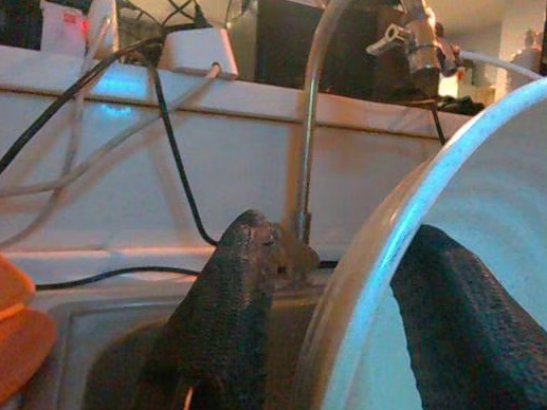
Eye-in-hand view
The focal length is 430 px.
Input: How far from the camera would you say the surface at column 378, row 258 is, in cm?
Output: 7.4 cm.
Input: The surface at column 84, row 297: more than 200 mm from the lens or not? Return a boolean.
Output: True
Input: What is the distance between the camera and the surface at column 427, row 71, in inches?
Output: 13.4 in.
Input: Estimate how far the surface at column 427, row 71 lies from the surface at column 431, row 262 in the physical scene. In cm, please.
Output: 30.5 cm.
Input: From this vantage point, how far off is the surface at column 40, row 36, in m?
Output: 0.499 m.
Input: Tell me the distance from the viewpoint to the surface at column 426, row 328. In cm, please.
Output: 7.1 cm.
